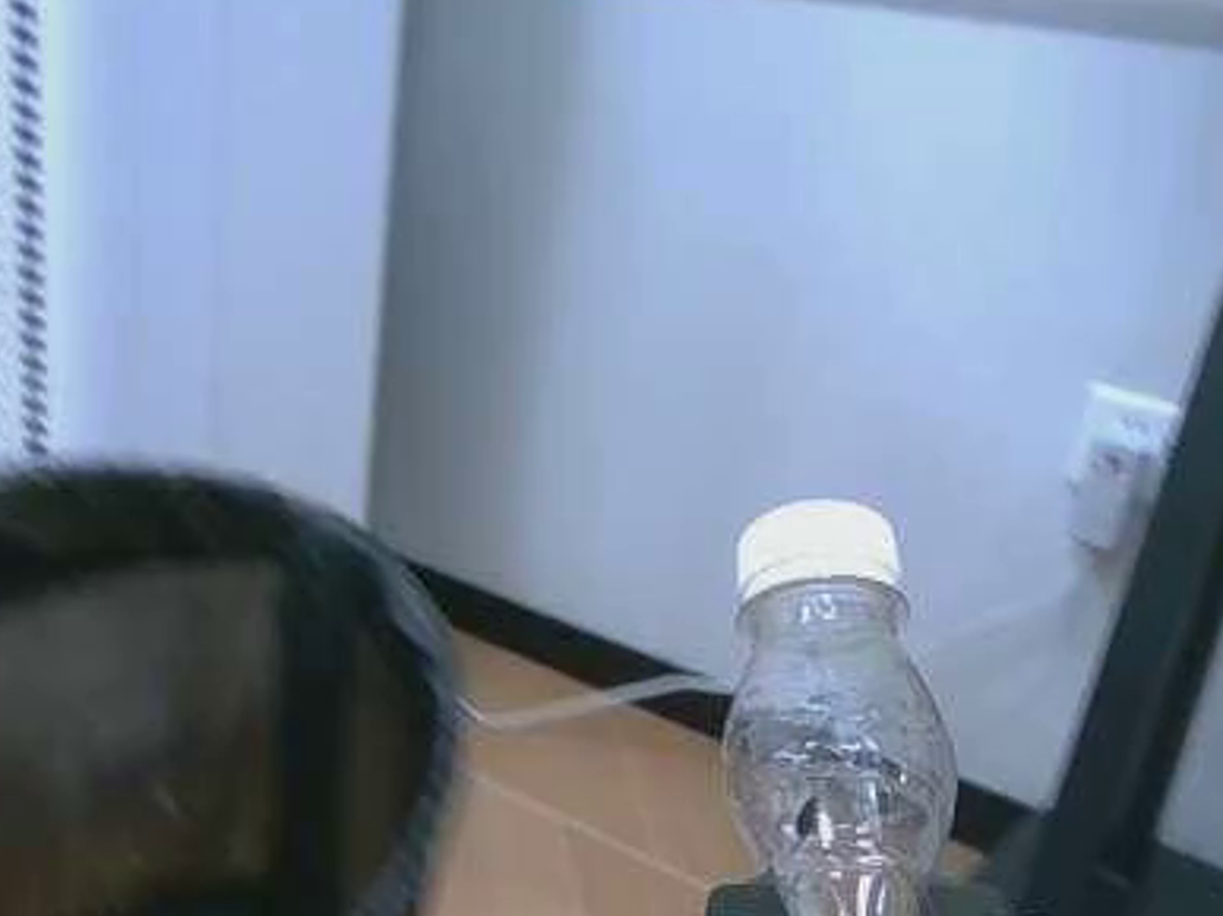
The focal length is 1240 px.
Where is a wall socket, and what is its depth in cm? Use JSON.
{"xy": [1126, 437], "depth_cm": 99.3}
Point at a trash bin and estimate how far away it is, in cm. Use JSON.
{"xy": [127, 743], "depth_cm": 45.6}
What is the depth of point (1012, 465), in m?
1.057
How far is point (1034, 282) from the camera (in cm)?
101.2
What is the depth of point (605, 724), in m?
1.256
